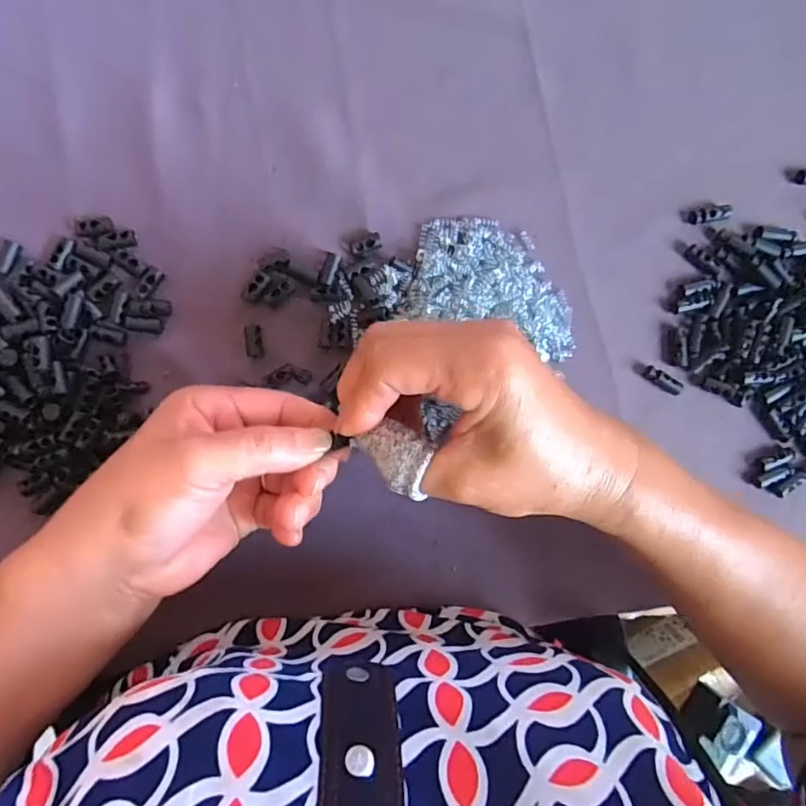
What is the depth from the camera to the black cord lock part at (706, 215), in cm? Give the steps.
Opposite edges: (680, 219), (732, 209)
True size across the line of sight ≈ 3.3 cm
Size in the image = √((732 - 680)² + (219 - 209)²) = 53 px
Focal length ≈ 550 px
Distance = focal length × true size / size in the image = 550 × 3.3 / 53 = 34.2 cm
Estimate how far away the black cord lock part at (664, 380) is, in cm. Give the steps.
Opposite edges: (642, 367), (682, 392)
True size across the line of sight ≈ 2.9 cm
Size in the image = √((682 - 642)² + (392 - 367)²) = 47 px
Distance = focal length × true size / size in the image = 550 × 2.9 / 47 = 33.9 cm
